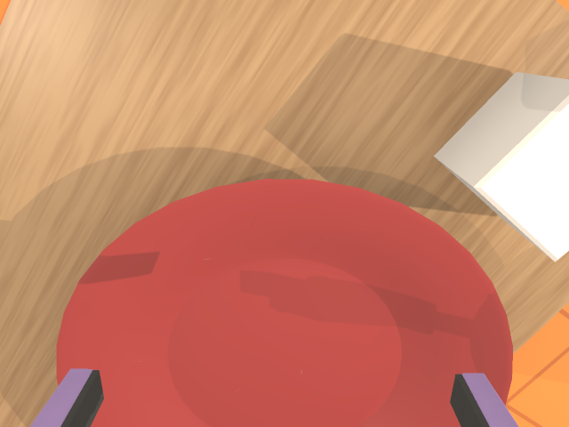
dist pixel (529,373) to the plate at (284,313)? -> 126 mm
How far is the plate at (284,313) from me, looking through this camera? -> 199 mm
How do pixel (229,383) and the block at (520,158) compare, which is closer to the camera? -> The block at (520,158)
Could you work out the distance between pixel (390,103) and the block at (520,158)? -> 53 mm
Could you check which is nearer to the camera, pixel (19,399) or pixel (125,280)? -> Pixel (125,280)
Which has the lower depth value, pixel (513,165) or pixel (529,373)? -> Pixel (513,165)
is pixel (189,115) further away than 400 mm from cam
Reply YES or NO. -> NO
